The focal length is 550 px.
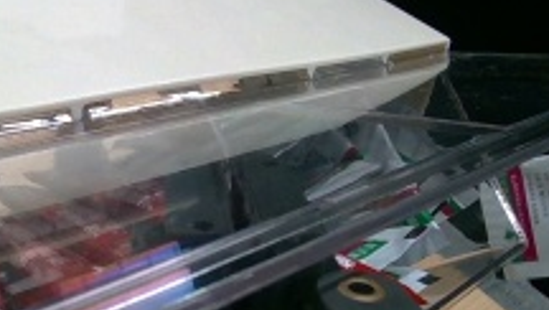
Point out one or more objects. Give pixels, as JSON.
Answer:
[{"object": "clear lid", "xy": [359, 179]}]

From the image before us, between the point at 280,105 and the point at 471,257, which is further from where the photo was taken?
the point at 471,257

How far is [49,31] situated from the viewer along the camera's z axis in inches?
5.89

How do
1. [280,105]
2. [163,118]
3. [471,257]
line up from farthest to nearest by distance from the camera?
1. [471,257]
2. [280,105]
3. [163,118]

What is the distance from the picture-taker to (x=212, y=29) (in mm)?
185

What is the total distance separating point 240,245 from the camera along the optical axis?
0.077 m

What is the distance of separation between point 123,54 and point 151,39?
1.5 centimetres

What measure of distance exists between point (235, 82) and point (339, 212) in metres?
0.092

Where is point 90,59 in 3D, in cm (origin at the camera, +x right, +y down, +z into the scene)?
(-5.0, -2.6, 14.6)

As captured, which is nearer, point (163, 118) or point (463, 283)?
point (163, 118)

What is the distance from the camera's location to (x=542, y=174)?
322mm

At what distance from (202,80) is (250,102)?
25mm

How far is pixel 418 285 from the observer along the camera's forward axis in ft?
0.659

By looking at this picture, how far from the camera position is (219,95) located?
0.556ft

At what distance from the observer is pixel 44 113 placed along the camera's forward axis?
4.98 inches

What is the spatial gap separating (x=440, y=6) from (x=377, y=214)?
95.4 cm

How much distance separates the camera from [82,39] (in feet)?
0.501

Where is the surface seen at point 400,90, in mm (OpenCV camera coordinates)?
(48, -25, 233)
